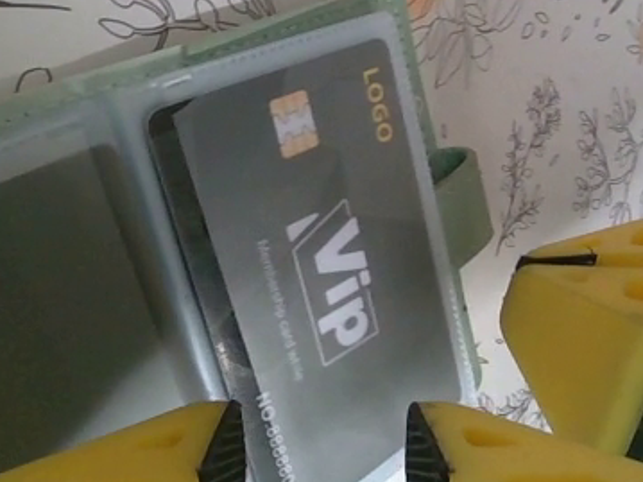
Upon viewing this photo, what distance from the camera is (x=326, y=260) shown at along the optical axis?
0.443ft

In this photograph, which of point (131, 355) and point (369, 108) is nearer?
point (131, 355)

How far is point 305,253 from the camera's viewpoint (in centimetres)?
13.2

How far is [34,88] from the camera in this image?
0.105 metres

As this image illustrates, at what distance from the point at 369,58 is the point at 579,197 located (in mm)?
115

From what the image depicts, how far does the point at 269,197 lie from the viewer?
0.125 meters

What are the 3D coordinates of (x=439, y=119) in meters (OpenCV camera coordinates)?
(0.029, -0.030, 0.172)

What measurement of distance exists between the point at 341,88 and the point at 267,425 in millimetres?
65

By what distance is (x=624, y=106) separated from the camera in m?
0.239

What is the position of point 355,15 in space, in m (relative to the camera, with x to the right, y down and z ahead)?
(0.007, -0.049, 0.148)

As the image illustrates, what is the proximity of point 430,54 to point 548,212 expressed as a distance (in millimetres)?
71

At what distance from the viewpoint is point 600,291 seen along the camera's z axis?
4.86 inches

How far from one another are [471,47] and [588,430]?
0.100 meters

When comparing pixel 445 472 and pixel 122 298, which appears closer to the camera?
pixel 445 472

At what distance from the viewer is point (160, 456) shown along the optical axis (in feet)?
0.253

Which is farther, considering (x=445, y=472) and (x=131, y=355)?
(x=131, y=355)

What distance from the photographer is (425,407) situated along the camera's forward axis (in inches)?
3.60

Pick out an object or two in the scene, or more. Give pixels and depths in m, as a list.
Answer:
- grey plastic credit card [316,267]: 0.134 m
